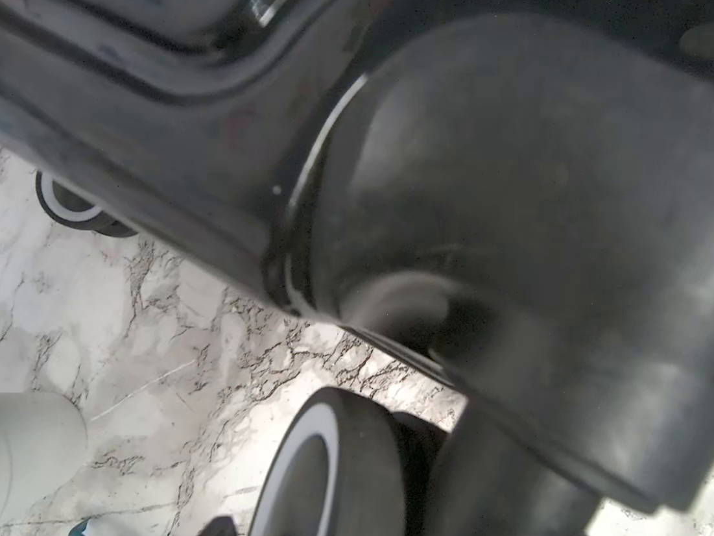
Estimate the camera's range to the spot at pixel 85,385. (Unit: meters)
About 0.325 m.

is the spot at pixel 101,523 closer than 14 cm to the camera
No.

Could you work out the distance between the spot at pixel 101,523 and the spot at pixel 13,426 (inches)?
About 3.9 in.

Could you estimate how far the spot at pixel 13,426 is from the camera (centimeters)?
About 26.8 cm.

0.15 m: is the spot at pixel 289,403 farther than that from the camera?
Yes.

